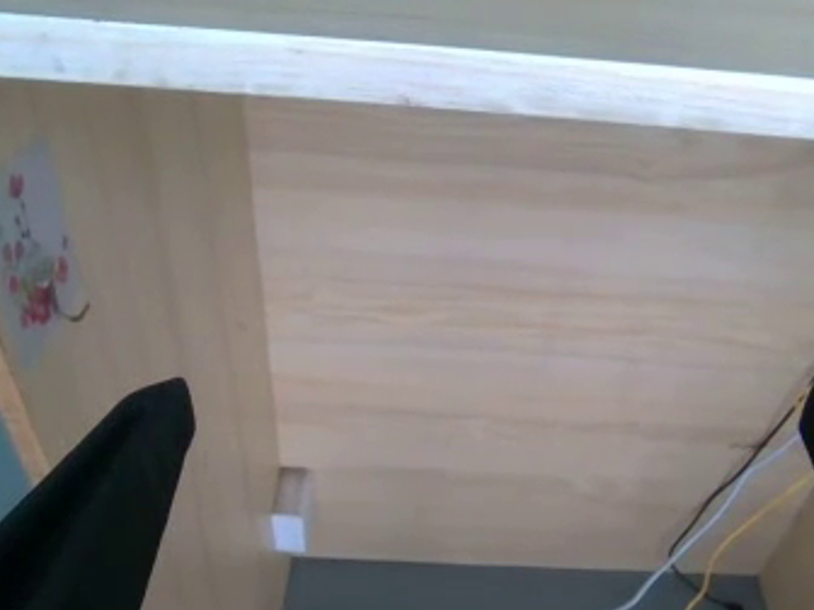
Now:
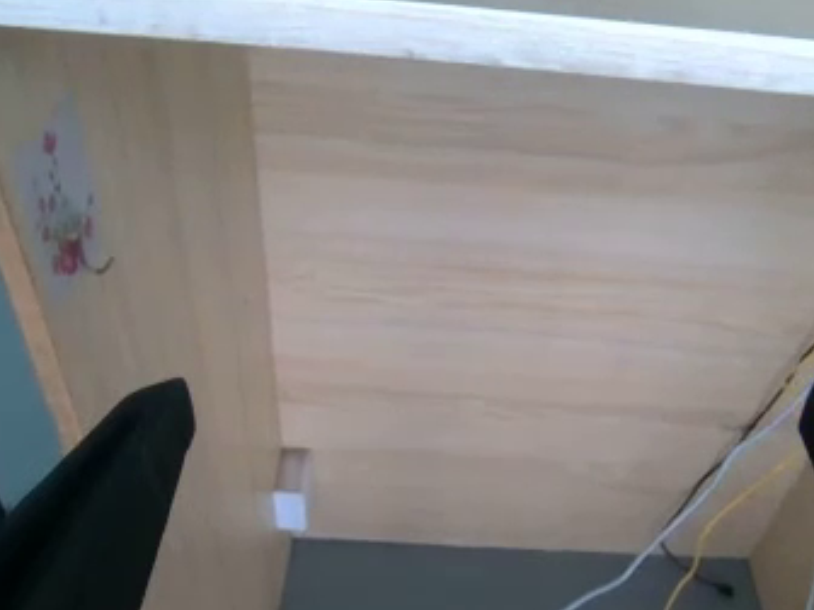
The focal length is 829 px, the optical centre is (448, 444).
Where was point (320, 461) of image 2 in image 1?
[320, 480]
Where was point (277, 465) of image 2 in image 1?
[275, 485]
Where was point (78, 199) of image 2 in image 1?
[51, 243]
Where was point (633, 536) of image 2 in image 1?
[641, 554]
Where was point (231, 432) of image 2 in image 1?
[226, 461]
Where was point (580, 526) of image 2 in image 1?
[587, 545]
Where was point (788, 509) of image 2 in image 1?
[801, 526]
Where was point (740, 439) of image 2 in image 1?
[750, 457]
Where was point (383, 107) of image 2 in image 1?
[382, 123]
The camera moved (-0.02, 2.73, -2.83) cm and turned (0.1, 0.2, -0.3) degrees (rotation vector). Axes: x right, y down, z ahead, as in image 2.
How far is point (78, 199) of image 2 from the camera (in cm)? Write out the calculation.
Match in image 1: (51, 243)
Lens distortion: small
Corrected for the turn = (51, 243) rotated by (-0.1, -0.2, 0.3) degrees = (49, 242)
Parallax in y = 242 - 199 = 43 px
Pixels from centre = 242 - 444 = -202 px
Depth = (focal length * move down - pixels from centre * move ahead) / parallax = (829 * 2.73 - (-202) * (-2.83)) / 43 = (2263.17 - 571.66) / 43 = 1691.51 / 43 = 39.3 cm
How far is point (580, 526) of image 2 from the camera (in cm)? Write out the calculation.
Match in image 1: (587, 545)
Lens distortion: small
Corrected for the turn = (587, 545) rotated by (-0.1, -0.2, 0.3) degrees = (584, 547)
Parallax in y = 547 - 526 = 21 px
Pixels from centre = 547 - 444 = 103 px
Depth = (focal length * move down - pixels from centre * move ahead) / parallax = (829 * 2.73 - 103 * (-2.83)) / 21 = (2263.17 - (-291.49)) / 21 = 2554.66 / 21 = 121.7 cm
